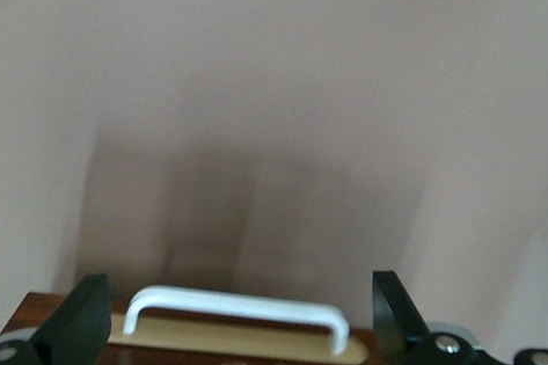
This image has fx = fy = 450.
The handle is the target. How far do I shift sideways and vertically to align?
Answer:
0.067 meters to the left; 0.079 meters down
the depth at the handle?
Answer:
0.306 meters
